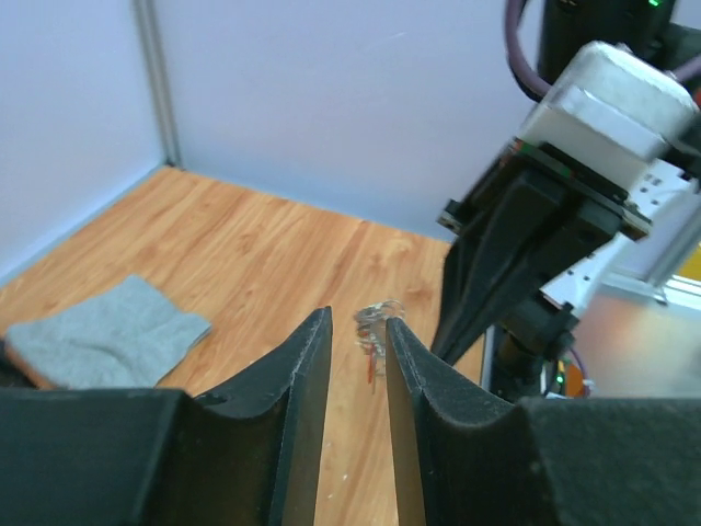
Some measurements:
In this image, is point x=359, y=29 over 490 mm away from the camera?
Yep
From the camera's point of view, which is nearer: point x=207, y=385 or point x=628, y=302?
Point x=207, y=385
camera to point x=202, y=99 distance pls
852 mm
